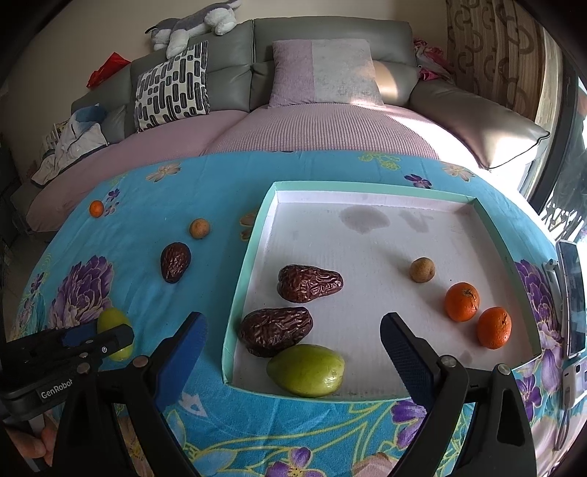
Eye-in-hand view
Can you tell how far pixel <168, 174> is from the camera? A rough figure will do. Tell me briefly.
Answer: Around 40 cm.
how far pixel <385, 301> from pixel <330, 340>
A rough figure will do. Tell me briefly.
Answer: Estimated: 6 cm.
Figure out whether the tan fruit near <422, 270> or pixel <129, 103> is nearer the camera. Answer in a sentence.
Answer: The nearer one is the tan fruit near <422, 270>.
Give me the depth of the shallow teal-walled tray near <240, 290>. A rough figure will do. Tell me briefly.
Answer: 18 cm or so.
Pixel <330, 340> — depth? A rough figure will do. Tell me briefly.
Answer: Looks like 17 cm.
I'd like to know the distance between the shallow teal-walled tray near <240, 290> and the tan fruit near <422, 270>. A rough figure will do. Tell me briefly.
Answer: Straight line: 17 cm.
